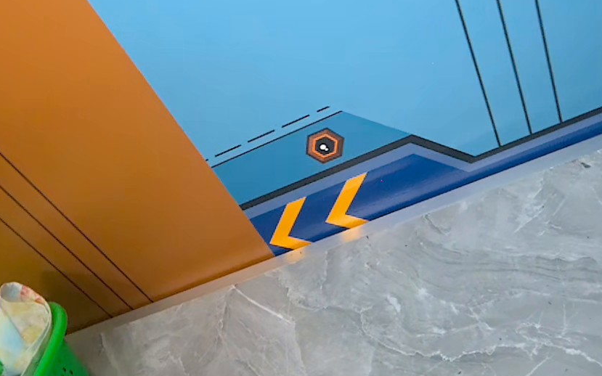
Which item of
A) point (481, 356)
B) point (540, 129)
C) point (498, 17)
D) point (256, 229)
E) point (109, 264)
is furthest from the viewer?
point (109, 264)

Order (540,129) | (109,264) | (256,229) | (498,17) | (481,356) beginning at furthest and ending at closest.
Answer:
(109,264) > (256,229) > (540,129) > (498,17) > (481,356)

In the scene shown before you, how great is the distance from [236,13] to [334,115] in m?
0.150

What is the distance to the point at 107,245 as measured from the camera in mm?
673

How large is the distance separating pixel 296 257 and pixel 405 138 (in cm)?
21.1

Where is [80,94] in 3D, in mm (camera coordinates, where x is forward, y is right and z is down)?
(532, -234, -96)

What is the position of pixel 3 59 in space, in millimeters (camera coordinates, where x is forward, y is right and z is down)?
(506, -300, -125)

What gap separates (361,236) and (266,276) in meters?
0.130

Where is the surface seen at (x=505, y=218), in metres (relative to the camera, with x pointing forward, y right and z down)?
(0.521, 0.223, 0.028)

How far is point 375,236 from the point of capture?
1.953ft

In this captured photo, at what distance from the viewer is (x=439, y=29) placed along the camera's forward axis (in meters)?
0.480

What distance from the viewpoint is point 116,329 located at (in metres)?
0.710

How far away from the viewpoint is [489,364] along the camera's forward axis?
43.4 centimetres

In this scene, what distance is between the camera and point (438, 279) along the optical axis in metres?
0.514

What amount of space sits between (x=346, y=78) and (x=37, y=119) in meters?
0.341

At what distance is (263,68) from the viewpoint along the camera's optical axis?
20.09 inches

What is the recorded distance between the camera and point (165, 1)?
18.37 inches

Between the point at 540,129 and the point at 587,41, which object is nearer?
the point at 587,41

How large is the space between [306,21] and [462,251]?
279 millimetres

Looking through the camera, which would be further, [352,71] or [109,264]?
[109,264]

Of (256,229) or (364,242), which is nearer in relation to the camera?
(364,242)

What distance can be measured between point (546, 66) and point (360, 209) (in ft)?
0.889

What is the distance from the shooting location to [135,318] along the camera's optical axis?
28.82 inches
